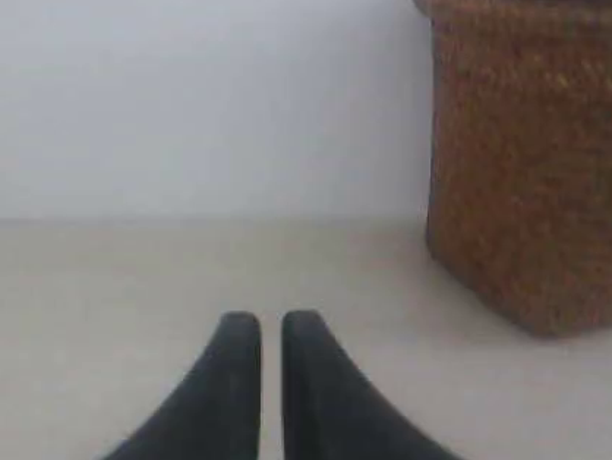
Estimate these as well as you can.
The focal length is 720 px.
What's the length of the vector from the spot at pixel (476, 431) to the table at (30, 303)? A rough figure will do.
approx. 336 mm
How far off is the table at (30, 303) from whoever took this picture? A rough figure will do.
approx. 549 mm
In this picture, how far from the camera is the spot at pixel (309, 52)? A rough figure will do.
approx. 629 mm
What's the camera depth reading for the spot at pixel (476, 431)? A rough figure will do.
approx. 451 mm
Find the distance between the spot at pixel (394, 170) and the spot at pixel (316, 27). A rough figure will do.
approx. 158 mm
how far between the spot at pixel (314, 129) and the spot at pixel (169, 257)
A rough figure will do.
approx. 176 mm
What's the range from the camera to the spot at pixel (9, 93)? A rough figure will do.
approx. 624 mm
